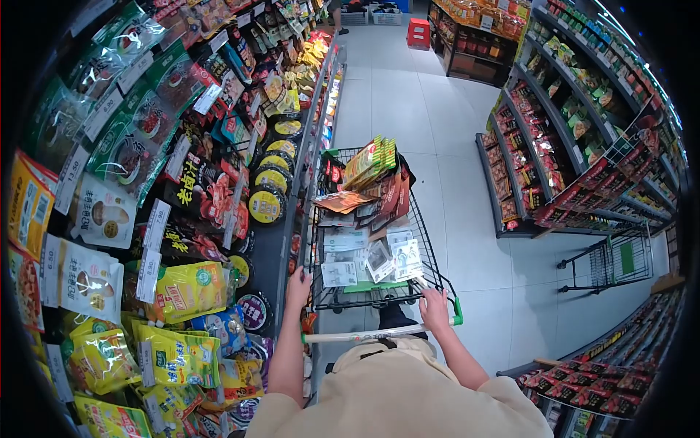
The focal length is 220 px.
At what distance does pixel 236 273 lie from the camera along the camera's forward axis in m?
0.81

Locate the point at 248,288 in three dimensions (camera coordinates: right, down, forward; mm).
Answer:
(-513, 314, 1003)

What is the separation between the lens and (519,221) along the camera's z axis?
1.40m

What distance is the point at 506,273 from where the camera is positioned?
155.0 centimetres

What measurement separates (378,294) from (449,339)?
99.7cm

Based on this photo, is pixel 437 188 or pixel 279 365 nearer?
pixel 279 365

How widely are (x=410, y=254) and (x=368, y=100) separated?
2012mm

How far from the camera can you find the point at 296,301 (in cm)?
60.8

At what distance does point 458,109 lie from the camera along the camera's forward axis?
2144mm

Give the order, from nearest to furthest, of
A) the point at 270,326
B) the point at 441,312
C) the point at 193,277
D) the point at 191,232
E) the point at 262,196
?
the point at 193,277, the point at 191,232, the point at 441,312, the point at 270,326, the point at 262,196

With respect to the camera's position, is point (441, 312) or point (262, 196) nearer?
point (441, 312)

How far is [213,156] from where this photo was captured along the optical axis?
73.5 centimetres

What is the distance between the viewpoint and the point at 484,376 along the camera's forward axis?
0.38 meters

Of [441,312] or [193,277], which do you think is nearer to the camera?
[193,277]

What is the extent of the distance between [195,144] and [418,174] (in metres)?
1.76

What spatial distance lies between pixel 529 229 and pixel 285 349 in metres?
2.06

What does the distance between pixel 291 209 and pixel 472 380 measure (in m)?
1.03

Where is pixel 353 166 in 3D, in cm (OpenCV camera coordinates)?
(1.0, -26.5, 99.7)

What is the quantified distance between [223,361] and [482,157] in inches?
93.38

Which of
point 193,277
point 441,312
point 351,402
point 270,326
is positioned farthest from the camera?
point 270,326

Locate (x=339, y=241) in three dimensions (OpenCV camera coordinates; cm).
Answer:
(-5.5, 7.8, 103.5)

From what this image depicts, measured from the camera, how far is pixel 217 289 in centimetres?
48.4

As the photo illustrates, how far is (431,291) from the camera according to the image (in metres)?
0.64
